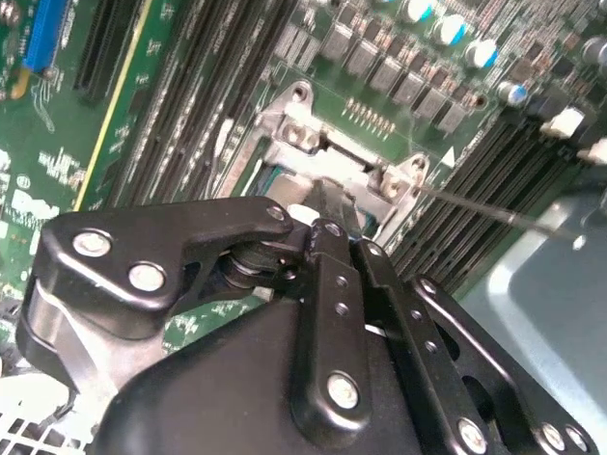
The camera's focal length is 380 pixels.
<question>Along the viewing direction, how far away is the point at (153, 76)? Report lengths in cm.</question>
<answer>13.6 cm.</answer>
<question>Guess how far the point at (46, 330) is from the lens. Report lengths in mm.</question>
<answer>70 mm.</answer>
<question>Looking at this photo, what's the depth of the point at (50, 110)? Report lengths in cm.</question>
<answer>14.6 cm.</answer>
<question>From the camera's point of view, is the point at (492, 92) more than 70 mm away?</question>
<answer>Yep.</answer>
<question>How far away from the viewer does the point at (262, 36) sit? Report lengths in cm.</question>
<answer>13.4 cm.</answer>
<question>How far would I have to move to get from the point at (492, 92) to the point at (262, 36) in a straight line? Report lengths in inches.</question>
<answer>3.6 in.</answer>
